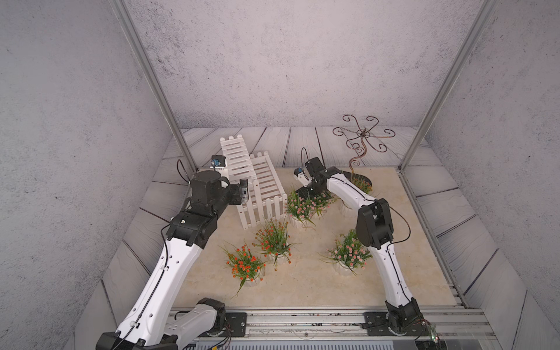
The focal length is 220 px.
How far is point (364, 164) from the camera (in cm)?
126.6
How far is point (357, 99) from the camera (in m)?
0.97
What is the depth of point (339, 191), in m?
0.72
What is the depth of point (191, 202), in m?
0.51
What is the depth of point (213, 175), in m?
0.52
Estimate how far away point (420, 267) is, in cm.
87.7
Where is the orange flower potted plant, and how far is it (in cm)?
(244, 267), 72.2 cm
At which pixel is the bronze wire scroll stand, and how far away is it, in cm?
(362, 134), 92.5 cm
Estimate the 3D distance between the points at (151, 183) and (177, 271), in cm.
59.1
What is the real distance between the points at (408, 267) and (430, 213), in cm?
34.4
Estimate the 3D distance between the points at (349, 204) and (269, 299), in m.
0.46
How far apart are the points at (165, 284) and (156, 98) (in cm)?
81.6
